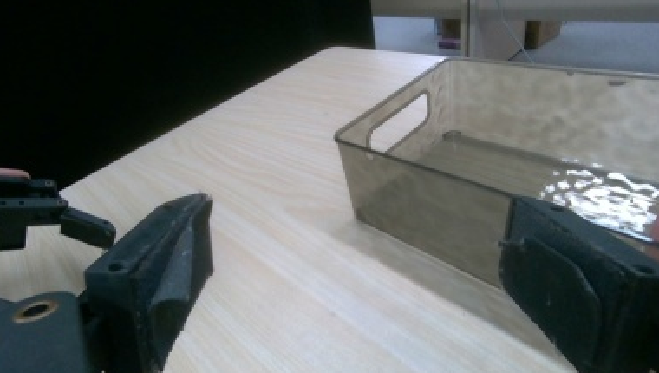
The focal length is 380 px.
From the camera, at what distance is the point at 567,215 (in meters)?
0.082

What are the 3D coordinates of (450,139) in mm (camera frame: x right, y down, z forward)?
(117, -46, 370)

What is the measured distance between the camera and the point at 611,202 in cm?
27.1

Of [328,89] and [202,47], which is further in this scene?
[202,47]

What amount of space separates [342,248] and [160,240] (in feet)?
0.724

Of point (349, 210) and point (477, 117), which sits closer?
point (349, 210)

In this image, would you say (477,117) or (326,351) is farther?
(477,117)

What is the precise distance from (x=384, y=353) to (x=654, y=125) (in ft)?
0.787

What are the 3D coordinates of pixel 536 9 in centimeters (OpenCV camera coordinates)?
(81.2, -69.4, 148.8)

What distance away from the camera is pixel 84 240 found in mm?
284

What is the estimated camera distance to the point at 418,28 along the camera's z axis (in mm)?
2817

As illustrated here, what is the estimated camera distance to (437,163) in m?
0.343

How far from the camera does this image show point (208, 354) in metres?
0.236

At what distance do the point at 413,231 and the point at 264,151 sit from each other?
0.224 meters

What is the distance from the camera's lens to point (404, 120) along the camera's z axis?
1.371ft

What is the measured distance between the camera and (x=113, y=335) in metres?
0.064

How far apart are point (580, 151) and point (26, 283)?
483 millimetres

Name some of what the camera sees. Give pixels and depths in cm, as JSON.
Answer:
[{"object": "bin", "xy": [439, 177], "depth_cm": 20.9}]
